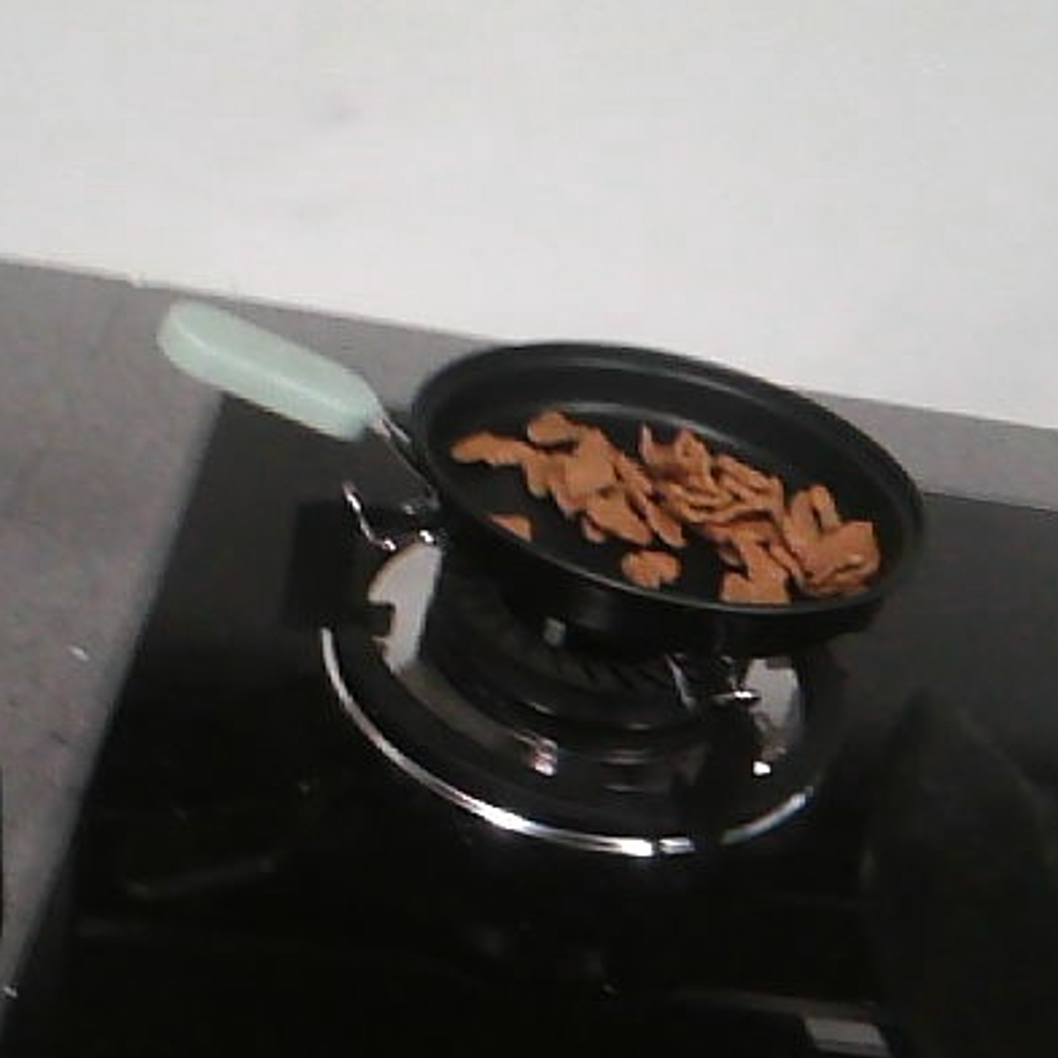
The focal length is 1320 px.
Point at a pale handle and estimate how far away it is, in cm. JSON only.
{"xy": [211, 343], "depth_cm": 36.0}
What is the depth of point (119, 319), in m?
0.622
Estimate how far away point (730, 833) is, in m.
0.395
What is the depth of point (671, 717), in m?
0.403
